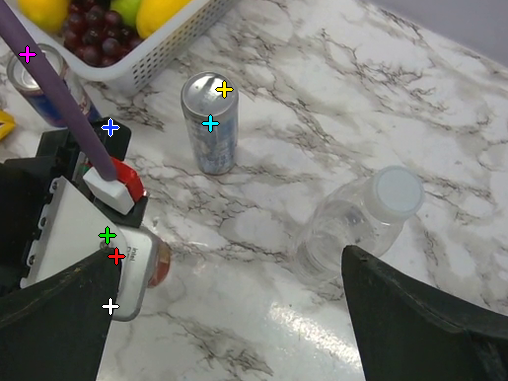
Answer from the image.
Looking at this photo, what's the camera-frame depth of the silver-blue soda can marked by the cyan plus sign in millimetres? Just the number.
348

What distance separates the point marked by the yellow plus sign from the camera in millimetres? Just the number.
342

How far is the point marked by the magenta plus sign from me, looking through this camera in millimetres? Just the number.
122

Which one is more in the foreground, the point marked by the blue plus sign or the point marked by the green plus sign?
point marked by the green plus sign

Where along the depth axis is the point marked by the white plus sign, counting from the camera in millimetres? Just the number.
135

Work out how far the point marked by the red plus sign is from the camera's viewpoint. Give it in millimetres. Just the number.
144

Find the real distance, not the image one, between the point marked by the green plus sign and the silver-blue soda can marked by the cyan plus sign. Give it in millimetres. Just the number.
201

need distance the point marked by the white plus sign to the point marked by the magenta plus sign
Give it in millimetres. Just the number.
88

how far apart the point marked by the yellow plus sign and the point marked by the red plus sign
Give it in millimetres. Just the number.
229

